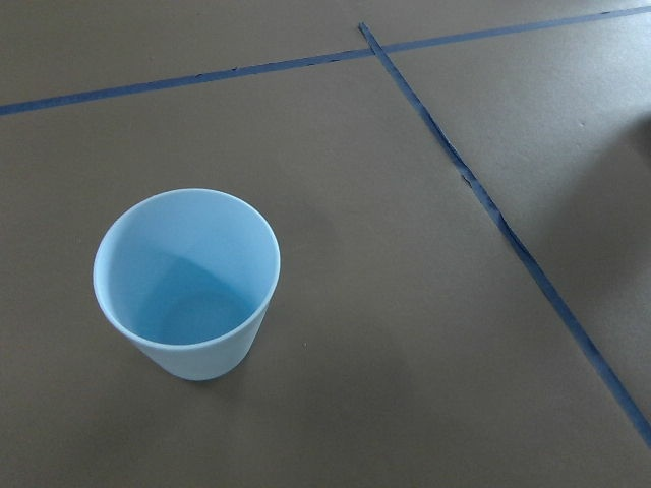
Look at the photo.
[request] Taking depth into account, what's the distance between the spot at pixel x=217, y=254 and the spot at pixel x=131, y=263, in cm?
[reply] 4.5cm
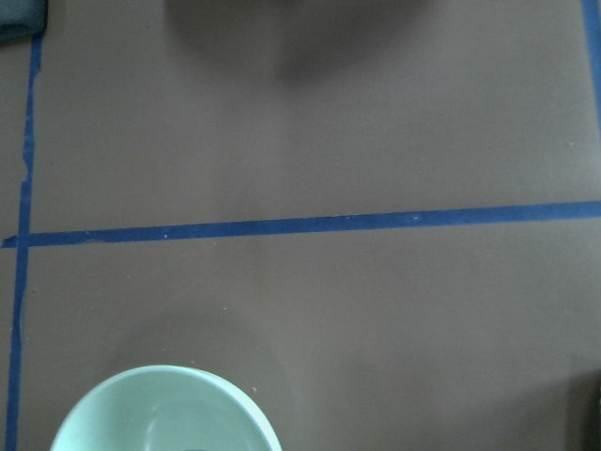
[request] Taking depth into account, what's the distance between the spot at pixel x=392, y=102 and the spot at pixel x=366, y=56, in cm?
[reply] 3.8cm
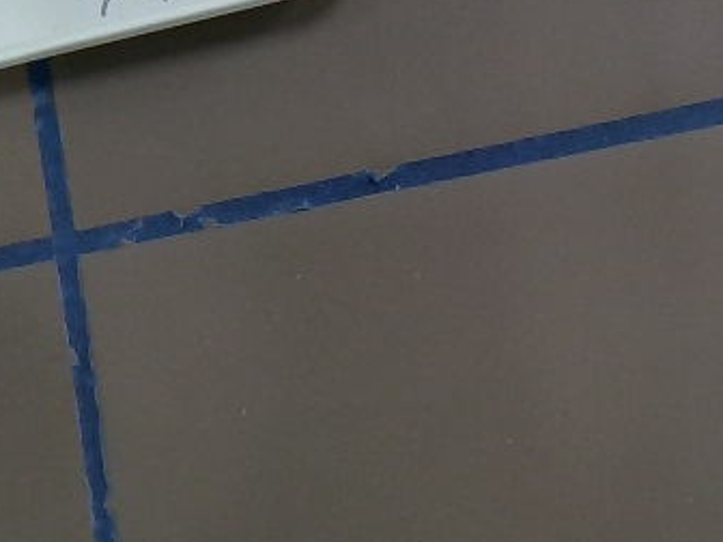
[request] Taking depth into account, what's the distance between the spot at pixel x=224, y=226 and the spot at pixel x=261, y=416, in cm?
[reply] 7.5cm
